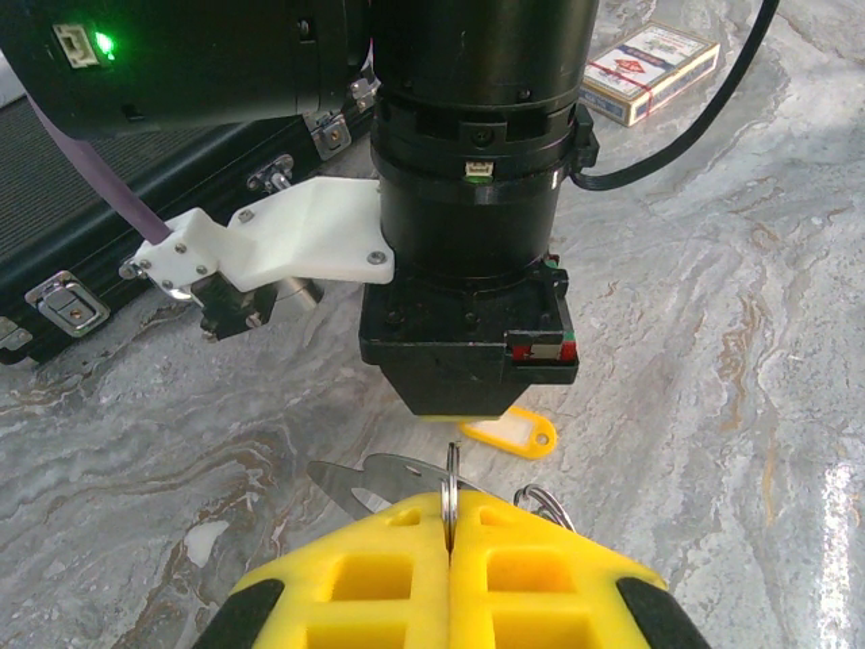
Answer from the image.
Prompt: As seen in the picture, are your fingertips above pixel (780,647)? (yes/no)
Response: Yes

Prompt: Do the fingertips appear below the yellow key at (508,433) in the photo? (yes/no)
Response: Yes

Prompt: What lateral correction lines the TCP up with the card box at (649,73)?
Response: Right by 14 centimeters

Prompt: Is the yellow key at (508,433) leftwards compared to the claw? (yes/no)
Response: No

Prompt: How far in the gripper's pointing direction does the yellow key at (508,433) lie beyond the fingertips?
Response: ~13 centimeters

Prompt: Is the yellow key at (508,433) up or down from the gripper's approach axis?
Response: Down

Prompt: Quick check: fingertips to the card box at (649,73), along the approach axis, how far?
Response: ~33 centimeters

